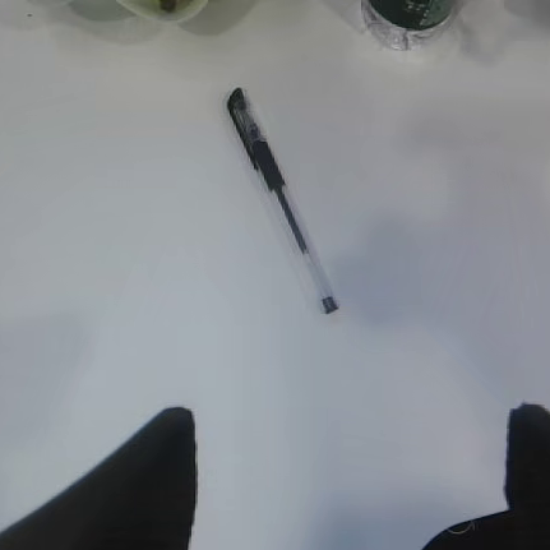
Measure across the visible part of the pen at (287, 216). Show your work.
True size ≈ 15.0 cm
Opposite edges: (232, 91), (330, 312)
Size in the image = sqrt((330 - 232)^2 + (312 - 91)^2) = 242 px
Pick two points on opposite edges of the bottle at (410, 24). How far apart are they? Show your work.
True size ≈ 5.1 cm
Opposite edges: (366, 24), (445, 24)
Size in the image = 445 - 366 = 79 px
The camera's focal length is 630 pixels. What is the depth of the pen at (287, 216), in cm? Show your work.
Depth = focal length * true size / size in the image = 630 * 15.0 / 242 = 39.0 cm
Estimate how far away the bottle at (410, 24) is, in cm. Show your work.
Depth = focal length * true size / size in the image = 630 * 5.1 / 79 = 40.7 cm
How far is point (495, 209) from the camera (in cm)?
40.4
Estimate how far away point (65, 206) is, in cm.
36.4
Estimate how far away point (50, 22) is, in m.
0.387
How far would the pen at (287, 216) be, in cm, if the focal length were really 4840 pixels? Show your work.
Depth = focal length * true size / size in the image = 4840 * 15.0 / 242 = 300.0 cm
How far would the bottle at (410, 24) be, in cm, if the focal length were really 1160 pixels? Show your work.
Depth = focal length * true size / size in the image = 1160 * 5.1 / 79 = 74.9 cm
